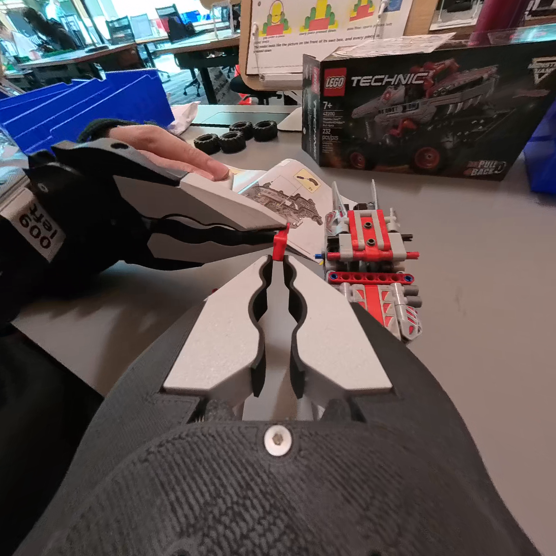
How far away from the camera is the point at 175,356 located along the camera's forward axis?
72 mm

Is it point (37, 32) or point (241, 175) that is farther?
point (37, 32)

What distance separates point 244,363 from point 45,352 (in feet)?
0.948

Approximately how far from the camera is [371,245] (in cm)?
15.3

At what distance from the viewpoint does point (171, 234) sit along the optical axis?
162 mm

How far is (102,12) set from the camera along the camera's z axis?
3.631m

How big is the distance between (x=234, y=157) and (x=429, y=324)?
0.463 metres

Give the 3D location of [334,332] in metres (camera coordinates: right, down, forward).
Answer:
(0.019, 0.019, 0.081)

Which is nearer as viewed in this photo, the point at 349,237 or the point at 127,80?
the point at 349,237

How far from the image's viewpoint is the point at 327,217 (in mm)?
188

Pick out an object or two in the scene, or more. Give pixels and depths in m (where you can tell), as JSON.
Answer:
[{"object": "grey table", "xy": [481, 270], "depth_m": 0.235}, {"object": "half-built red-and-grey lego truck", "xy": [373, 264]}]

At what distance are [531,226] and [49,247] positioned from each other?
455 mm

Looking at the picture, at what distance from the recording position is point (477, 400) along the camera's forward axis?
0.167m

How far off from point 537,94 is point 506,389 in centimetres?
31.4

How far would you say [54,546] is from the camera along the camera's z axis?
0.038 m

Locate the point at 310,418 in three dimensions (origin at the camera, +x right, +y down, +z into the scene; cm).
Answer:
(2.4, 10.4, 17.3)

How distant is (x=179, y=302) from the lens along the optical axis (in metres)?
0.259

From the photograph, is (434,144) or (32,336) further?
(434,144)
